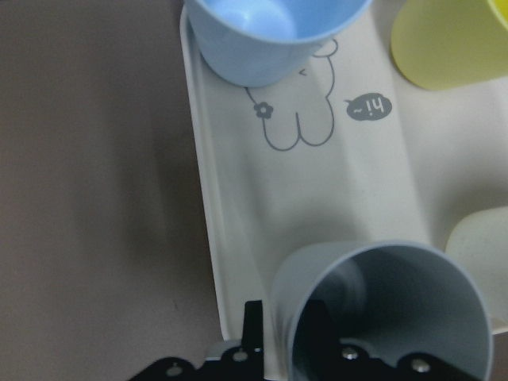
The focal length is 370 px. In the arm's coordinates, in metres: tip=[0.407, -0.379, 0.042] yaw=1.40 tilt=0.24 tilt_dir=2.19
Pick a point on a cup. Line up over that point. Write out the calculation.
Cup: at (252, 43)
Going straight down, the gripper lands at: (284, 323)
Gap right in the picture ≈ -0.018 m
Gap up in the picture ≈ 0.105 m
Picture right, in the arm's axes = (cos(yaw), sin(yaw)) = (cos(1.40), sin(1.40)) = (0.170, 0.985)
Picture up, in the arm's axes = (-sin(yaw), cos(yaw)) = (-0.985, 0.170)
Move = gap right × picture right + gap up × picture up = -0.018 × (0.170, 0.985) + 0.105 × (-0.985, 0.170) = (-0.106, 0.000) m
New position = tip + move = (0.407, -0.379) + (-0.106, 0.000) = (0.301, -0.379) m
Distance to move = √((-0.106)² + 0.000²) = 0.106 m
Lined up before the move (within 0.02 m)? 0.106 ≥ 0.02, so no
